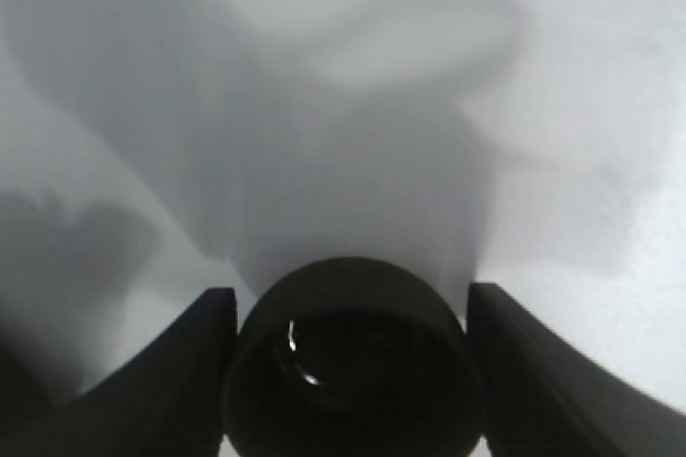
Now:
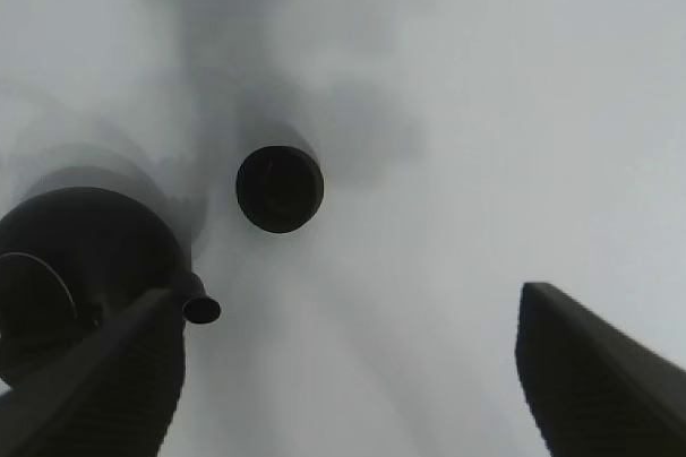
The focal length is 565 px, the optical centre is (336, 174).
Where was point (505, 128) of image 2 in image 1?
out of view
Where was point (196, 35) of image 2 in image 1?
out of view
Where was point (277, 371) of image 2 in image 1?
out of view
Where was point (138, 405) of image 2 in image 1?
on the gripper
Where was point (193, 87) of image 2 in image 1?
[140, 62]
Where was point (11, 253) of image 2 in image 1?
out of view
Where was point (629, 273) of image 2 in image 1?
out of view
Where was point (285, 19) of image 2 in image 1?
out of view
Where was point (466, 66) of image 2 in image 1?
out of view
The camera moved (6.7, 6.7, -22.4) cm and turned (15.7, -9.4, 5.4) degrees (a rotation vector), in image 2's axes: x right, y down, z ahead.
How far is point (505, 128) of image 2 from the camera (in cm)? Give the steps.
Match in image 1: out of view, so can't triangulate
Depth ≈ 30.8 cm
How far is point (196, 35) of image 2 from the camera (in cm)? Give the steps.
Match in image 1: out of view, so can't triangulate
Depth ≈ 34.5 cm
